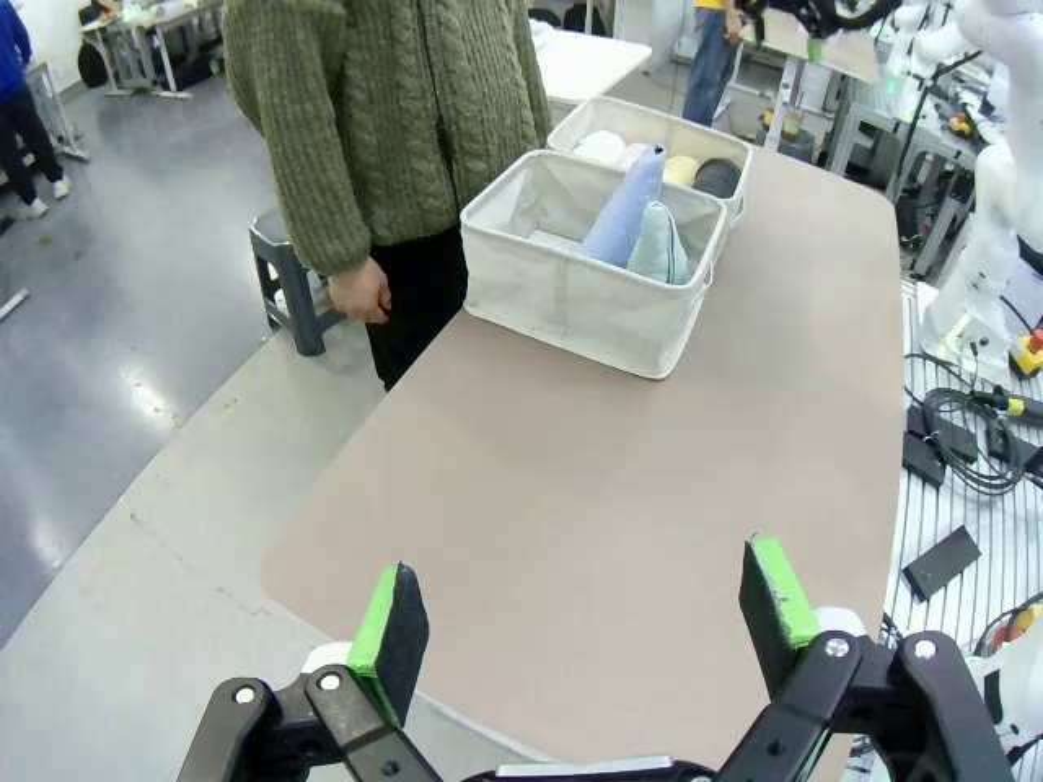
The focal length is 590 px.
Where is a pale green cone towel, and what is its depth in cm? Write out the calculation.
Pixel: (660, 248)
Opposite edges: (655, 280), (673, 220)
Apparent span = sqrt((673 - 655)^2 + (280 - 220)^2) = 63 px
True span: about 6.6 cm
Distance from the camera = focal length * true span / apparent span = 590 * 6.6 / 63 = 61.8 cm
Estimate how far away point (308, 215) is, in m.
0.691
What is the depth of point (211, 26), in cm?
336.5
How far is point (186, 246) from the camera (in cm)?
229.6
